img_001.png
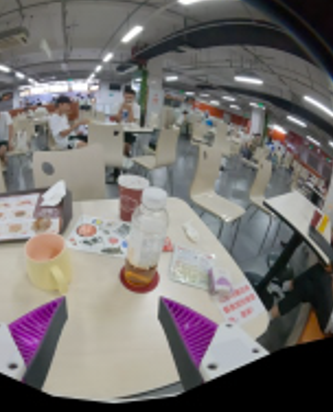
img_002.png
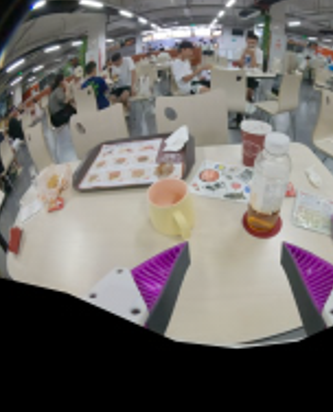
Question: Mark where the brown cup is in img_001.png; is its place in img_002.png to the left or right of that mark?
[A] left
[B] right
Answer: B

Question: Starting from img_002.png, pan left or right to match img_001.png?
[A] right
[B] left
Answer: A

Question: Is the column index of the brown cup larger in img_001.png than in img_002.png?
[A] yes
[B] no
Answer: B

